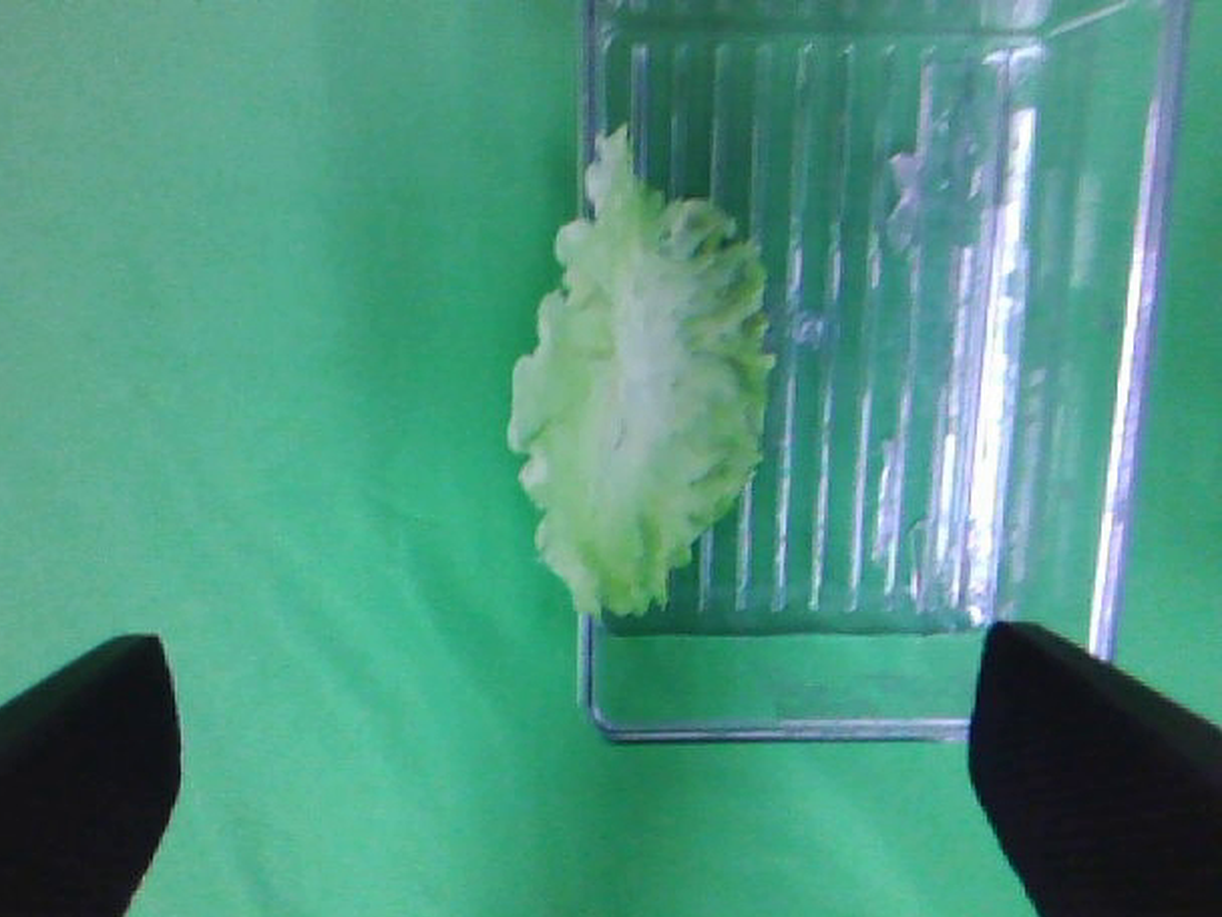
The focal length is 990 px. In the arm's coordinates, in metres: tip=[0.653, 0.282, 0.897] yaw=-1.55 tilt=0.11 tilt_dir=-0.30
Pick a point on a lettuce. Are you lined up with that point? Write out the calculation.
Lettuce: at (640, 393)
Spot straight below the gripper: (553, 495)
Gap right in the picture ≈ 0.024 m
Gap up in the picture ≈ 0.008 m
Picture right, in the arm's axes = (cos(yaw), sin(yaw)) = (cos(-1.55), sin(-1.55)) = (0.021, -1.000)
Picture up, in the arm's axes = (-sin(yaw), cos(yaw)) = (1.000, 0.021)
Move = gap right × picture right + gap up × picture up = 0.024 × (0.021, -1.000) + 0.008 × (1.000, 0.021) = (0.009, -0.024) m
New position = tip + move = (0.653, 0.282) + (0.009, -0.024) = (0.662, 0.258) m
Distance to move = √(0.009² + (-0.024)²) = 0.026 m
Lined up (within 0.02 m)? 0.026 ≥ 0.02, so no
